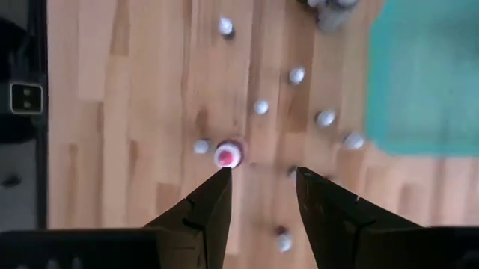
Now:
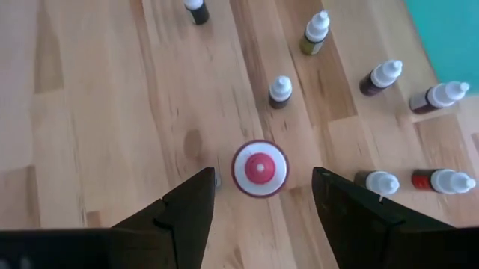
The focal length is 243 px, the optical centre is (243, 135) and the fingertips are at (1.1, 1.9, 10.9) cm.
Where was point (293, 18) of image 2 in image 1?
[290, 58]
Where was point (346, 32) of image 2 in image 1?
[320, 77]
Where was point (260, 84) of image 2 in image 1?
[253, 94]
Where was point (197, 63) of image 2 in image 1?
[218, 67]
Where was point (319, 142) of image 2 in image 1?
[277, 142]
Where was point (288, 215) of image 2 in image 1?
[246, 178]
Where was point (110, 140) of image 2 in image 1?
[151, 100]
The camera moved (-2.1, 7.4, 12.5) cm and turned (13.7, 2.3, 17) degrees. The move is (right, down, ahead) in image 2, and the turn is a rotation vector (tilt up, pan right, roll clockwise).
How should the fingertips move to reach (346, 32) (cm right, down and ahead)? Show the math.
Match in image 1: (320, 77)
Lens distortion: small
With the camera's turn undone = (320, 77) rotated by (-13.7, -2.3, -17) degrees = (296, 118)
Parallax in y = 118 - 32 = 86 px
Pixels from centre = 118 - 135 = -17 px
Depth = (focal length * move down - pixels from centre * move ahead) / parallax = (243 * 7.4 - (-17) * 12.5) / 86 = (1798.2 - (-212.5)) / 86 = 2010.7 / 86 = 23.4 cm
Right of the camera = (x - centre x) * depth / focal length = (346 - 243) * 23.4 / 243 = 9.9 cm
Down from the camera = (y - centre y) * depth / focal length = (32 - 135) * 23.4 / 243 = -9.9 cm
Offset = (right, down, depth) - fingertips = (9.9, -9.9, 23.4) - (1.1, 1.9, 10.9) = (8.8, -11.8, 12.5) cm
Would closing now pinch that exact spot? no
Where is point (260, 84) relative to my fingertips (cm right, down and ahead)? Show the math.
Match in image 1: (253, 94)
Lens distortion: small
With the camera's turn undone = (253, 94) rotated by (-13.7, -2.3, -17) degrees = (240, 152)
Parallax in y = 152 - 84 = 68 px
Pixels from centre = 152 - 135 = 17 px
Depth = (focal length * move down - pixels from centre * move ahead) / parallax = (243 * 7.4 - 17 * 12.5) / 68 = (1798.2 - 212.5) / 68 = 1585.7 / 68 = 23.3 cm
Right of the camera = (x - centre x) * depth / focal length = (260 - 243) * 23.3 / 243 = 1.6 cm
Down from the camera = (y - centre y) * depth / focal length = (84 - 135) * 23.3 / 243 = -4.9 cm
Offset = (right, down, depth) - fingertips = (1.6, -4.9, 23.3) - (1.1, 1.9, 10.9) = (0.5, -6.8, 12.4) cm
Would closing now pinch that exact spot? no
